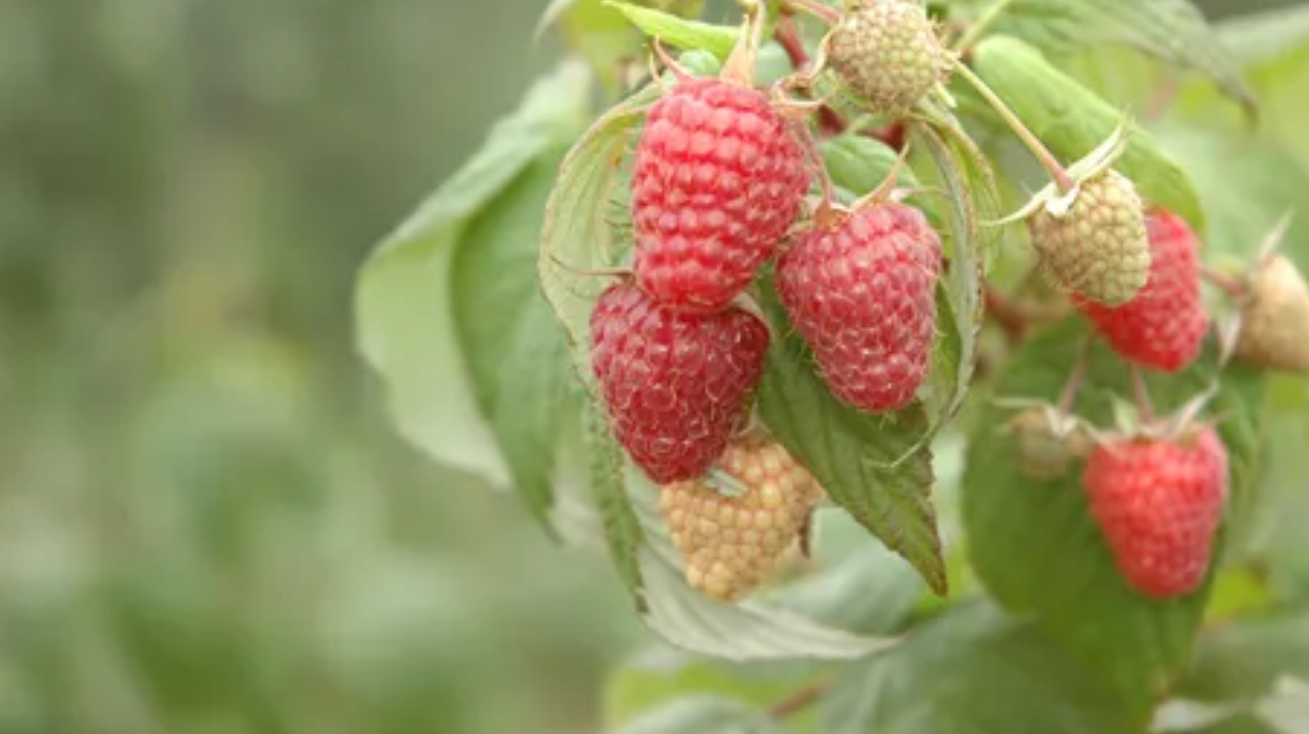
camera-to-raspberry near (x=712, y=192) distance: 30 cm.
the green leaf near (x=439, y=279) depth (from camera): 43 cm.
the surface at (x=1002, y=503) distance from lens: 39 cm.
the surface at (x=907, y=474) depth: 32 cm.
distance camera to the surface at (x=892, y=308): 30 cm.
